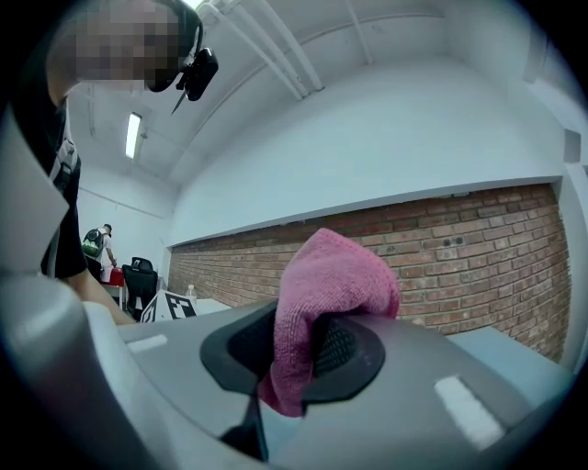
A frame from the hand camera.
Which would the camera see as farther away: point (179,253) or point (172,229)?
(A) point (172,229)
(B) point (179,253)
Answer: (A)
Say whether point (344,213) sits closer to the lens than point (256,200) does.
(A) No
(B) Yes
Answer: (B)
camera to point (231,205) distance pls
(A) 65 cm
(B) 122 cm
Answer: (B)
